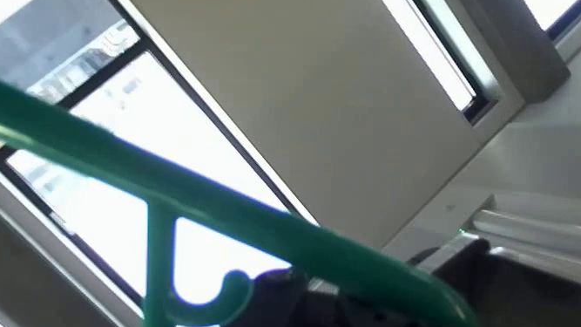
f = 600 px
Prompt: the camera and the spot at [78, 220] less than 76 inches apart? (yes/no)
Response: no

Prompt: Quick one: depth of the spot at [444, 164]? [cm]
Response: 358.3 centimeters or so.

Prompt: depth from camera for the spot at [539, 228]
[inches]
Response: The spot at [539, 228] sits about 71.6 inches away.

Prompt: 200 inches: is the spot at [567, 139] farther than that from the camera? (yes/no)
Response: no

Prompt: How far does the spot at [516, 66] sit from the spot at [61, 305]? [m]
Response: Somewhere around 2.928 meters.

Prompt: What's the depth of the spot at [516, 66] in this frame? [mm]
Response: Roughly 3620 millimeters from the viewpoint.

